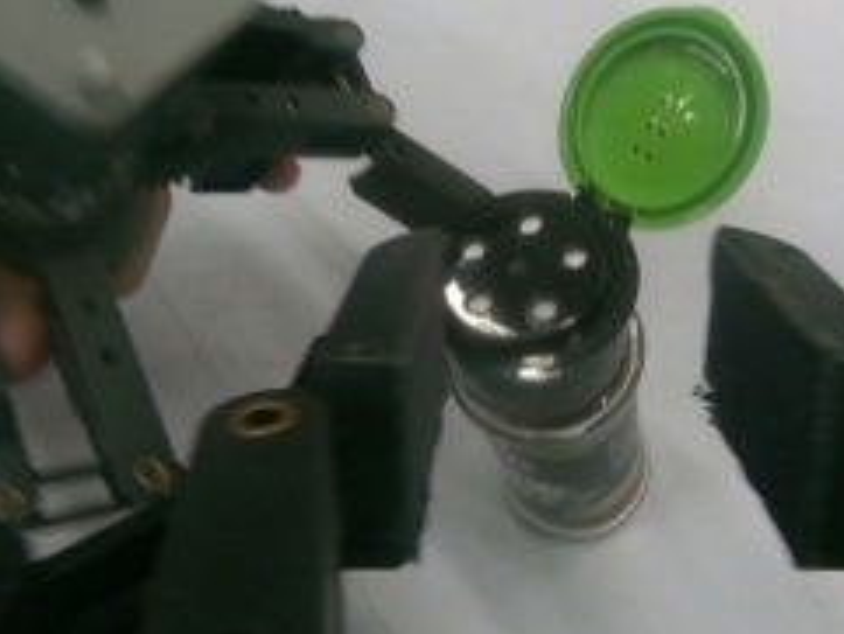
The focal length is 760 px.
the lid width (centimeters) = 3.8
